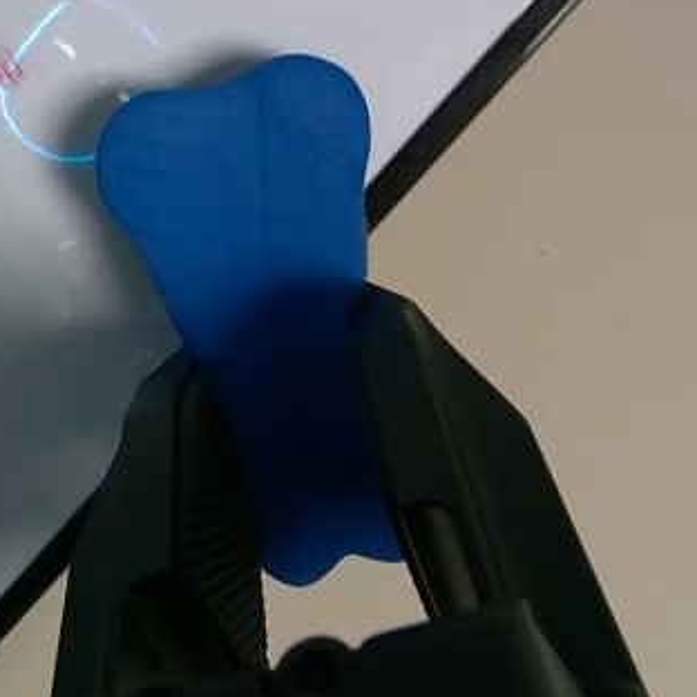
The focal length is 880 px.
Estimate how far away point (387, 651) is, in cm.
6.4
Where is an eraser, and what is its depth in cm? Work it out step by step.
Position in the image: (253, 220)
Edge pixels: (217, 85), (341, 560)
Apparent span = sqrt((341 - 217)^2 + (560 - 85)^2) = 491 px
Physical span ≈ 7.5 cm
Depth = focal length * physical span / apparent span = 880 * 7.5 / 491 = 13.4 cm
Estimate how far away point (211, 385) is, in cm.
12.5
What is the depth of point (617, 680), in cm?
6.9
